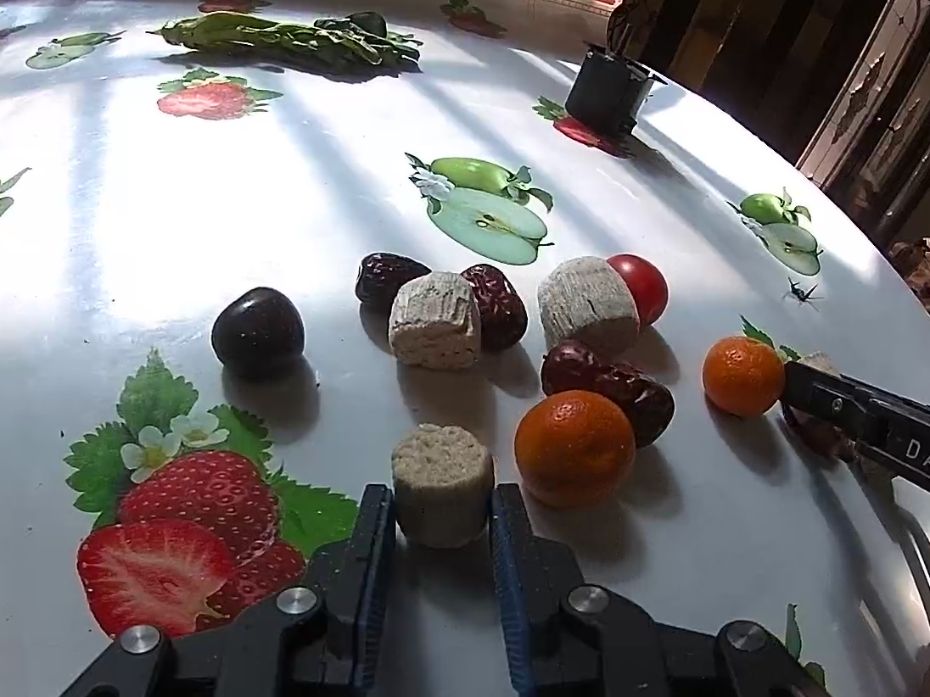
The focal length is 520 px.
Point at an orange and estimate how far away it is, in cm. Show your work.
Position in the image: (574, 443)
Endpoints: (566, 392), (583, 505)
Apparent size = sqrt((583 - 566)**2 + (505 - 392)**2) = 114 px
True size ~ 3.1 cm
Distance from the camera = focal length * true size / apparent size = 520 * 3.1 / 114 = 14.1 cm
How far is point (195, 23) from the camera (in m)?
0.281
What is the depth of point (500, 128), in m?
0.313
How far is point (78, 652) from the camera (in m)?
0.084
